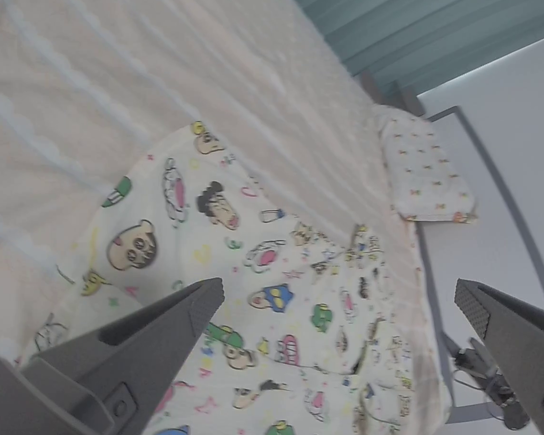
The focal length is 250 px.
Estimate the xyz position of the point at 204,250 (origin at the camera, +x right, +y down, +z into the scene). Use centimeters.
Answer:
(-7.3, 3.6, 27.5)

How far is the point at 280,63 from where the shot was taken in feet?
1.727

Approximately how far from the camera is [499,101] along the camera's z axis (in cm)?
87.0

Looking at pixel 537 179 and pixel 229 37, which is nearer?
pixel 229 37

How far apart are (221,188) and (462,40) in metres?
1.686

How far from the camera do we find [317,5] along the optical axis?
1009 mm

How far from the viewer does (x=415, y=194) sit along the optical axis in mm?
816

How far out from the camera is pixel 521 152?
72.6 centimetres

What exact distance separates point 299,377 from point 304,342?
0.188 ft

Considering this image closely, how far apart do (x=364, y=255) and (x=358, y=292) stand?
3.61 inches

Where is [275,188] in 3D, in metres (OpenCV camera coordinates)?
(0.004, -0.044, 0.386)

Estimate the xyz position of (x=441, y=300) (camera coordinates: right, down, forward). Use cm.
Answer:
(63.3, 36.1, 82.1)

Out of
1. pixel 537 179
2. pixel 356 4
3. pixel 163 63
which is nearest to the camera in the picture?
pixel 163 63

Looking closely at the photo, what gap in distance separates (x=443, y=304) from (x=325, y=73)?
3.251 feet

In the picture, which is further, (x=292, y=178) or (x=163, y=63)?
(x=292, y=178)

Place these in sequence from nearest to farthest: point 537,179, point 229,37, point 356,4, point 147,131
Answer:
point 147,131
point 229,37
point 537,179
point 356,4

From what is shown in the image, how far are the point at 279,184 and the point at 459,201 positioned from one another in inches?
32.65

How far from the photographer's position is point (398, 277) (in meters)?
0.672

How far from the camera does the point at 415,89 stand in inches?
52.54

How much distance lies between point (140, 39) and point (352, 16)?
4.278ft

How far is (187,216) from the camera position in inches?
10.44

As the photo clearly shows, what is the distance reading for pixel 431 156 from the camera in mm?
941

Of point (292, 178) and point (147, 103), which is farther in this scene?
point (292, 178)
